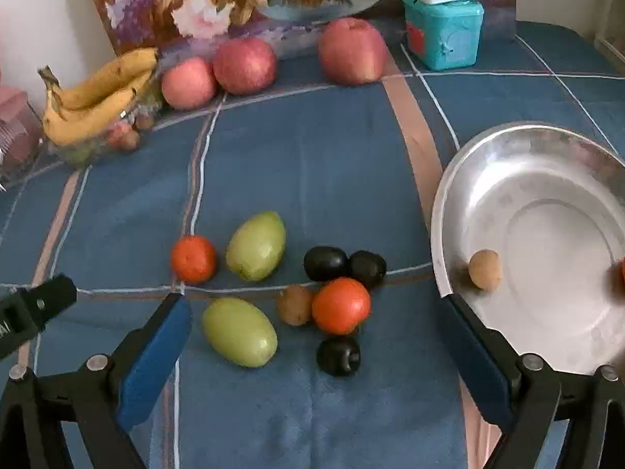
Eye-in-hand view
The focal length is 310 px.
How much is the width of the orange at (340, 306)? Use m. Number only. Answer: 0.036
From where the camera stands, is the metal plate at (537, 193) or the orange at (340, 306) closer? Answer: orange
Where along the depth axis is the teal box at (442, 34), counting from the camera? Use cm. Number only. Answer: 28.5
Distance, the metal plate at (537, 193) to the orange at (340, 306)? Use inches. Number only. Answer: 7.5
